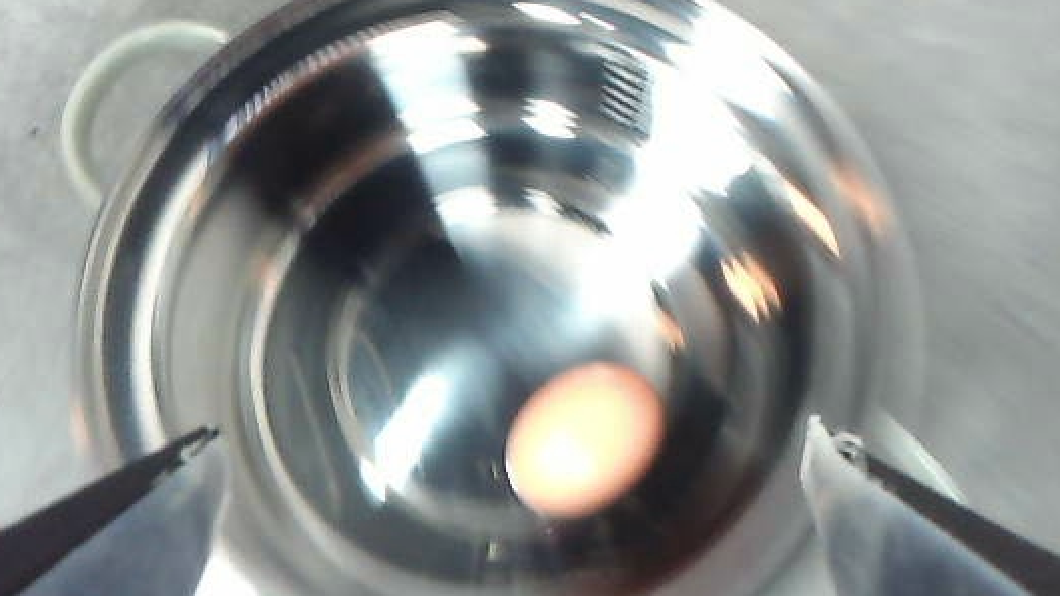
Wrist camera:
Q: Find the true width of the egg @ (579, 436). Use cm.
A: 6.6
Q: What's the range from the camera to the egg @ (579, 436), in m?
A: 0.338
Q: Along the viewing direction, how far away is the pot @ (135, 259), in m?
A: 0.270
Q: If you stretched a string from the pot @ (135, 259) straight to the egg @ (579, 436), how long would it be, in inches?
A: 6.5
